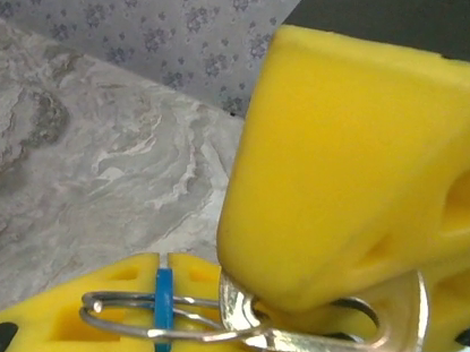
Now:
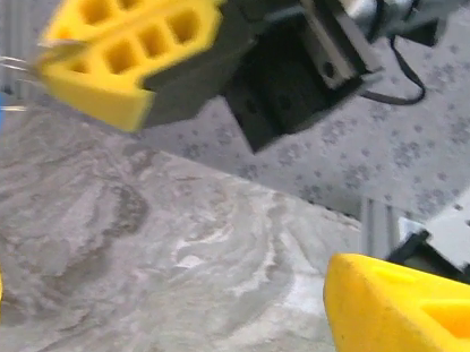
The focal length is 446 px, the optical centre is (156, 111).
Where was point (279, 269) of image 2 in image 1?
[198, 182]
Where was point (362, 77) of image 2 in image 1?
moved
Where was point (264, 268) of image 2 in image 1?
[184, 181]
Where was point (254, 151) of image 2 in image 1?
moved
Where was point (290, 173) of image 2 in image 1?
[215, 84]
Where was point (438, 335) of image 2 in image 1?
on the gripper
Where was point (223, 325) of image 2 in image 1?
[142, 237]
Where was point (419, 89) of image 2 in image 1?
hidden
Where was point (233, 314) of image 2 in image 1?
[152, 225]
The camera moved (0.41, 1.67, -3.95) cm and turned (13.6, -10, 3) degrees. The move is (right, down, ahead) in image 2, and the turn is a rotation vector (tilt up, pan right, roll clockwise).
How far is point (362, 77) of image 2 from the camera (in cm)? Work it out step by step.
In image 1: it moved, so can't triangulate
Depth by eye: about 14.4 cm
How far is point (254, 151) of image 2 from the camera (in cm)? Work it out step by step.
In image 1: it moved, so can't triangulate
Depth by eye: about 19.1 cm
